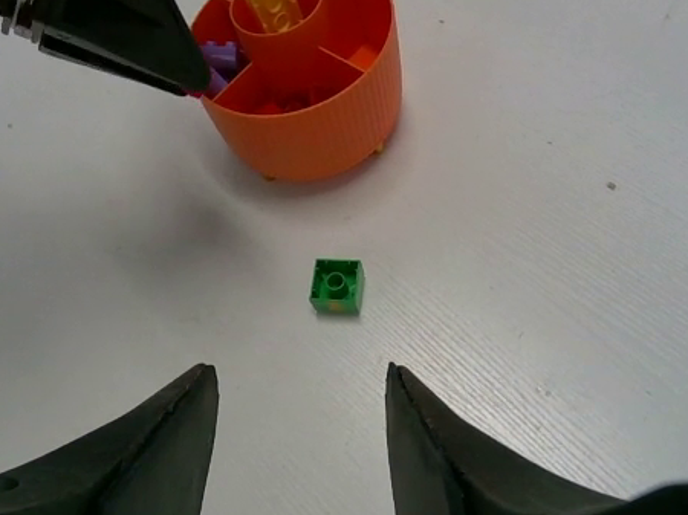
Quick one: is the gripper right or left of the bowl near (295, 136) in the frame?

Right

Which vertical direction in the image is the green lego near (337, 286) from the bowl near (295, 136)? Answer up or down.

Down

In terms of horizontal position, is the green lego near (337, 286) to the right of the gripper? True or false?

True

